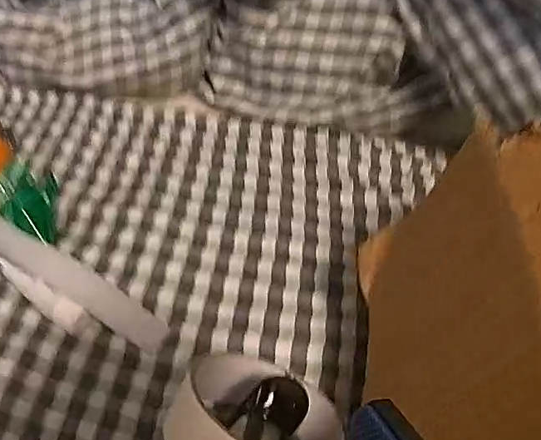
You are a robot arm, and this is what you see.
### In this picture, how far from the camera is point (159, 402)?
25.7 cm

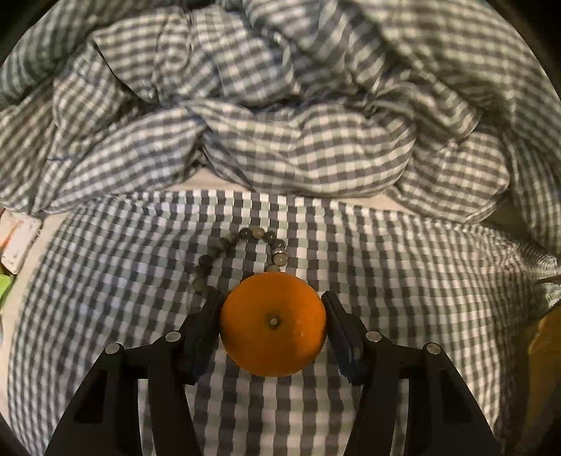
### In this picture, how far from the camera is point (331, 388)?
12.7 cm

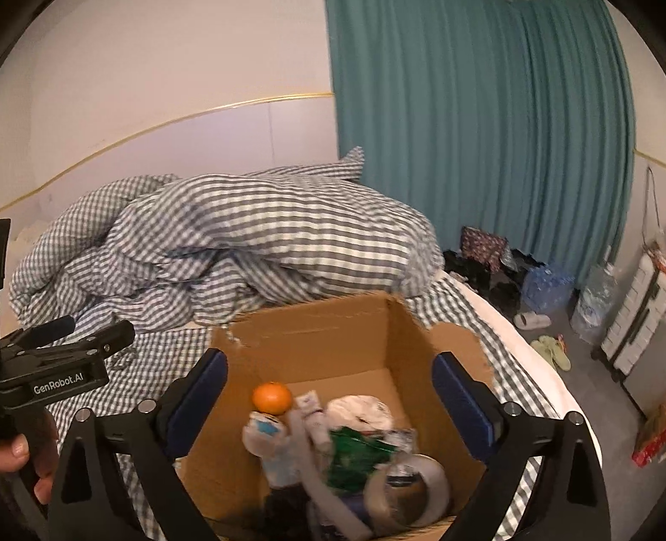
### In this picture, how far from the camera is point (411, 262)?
39.8 cm

